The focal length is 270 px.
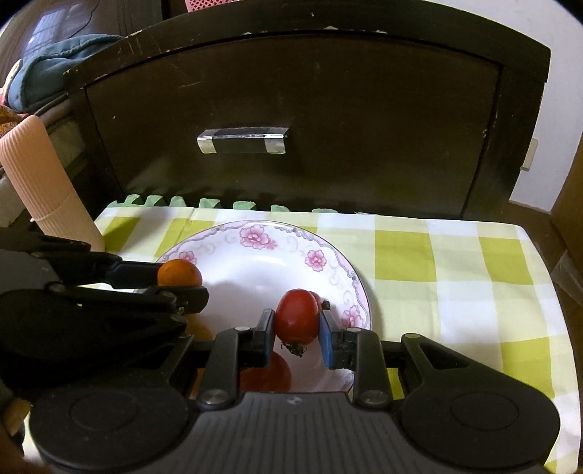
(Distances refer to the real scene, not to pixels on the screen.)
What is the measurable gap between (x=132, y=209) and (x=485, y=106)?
0.417m

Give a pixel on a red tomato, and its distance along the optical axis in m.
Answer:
[296, 315], 0.135 m

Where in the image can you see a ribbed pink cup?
(47, 193)

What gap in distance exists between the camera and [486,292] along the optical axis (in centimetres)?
19.3

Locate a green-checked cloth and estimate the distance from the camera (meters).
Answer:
[437,277], 0.212 meters

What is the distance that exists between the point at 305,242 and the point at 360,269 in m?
0.054

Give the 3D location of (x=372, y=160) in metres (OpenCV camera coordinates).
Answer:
(0.072, -0.085, 0.232)

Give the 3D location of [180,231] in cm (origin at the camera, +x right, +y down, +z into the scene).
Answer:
(-12.4, -2.4, 28.3)

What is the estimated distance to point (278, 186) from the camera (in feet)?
0.919

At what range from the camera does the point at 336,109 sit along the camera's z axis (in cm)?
20.6

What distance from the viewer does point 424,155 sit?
212 millimetres

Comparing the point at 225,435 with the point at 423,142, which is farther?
the point at 423,142

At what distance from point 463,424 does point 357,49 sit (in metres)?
0.228

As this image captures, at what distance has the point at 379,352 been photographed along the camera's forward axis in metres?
0.079

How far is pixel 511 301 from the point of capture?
18.1 cm

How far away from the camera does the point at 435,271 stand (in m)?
0.216

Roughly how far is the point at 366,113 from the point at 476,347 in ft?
0.686

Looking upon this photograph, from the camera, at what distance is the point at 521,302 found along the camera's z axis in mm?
177

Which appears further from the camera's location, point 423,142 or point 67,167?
point 67,167

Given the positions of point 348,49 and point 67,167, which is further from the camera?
point 67,167
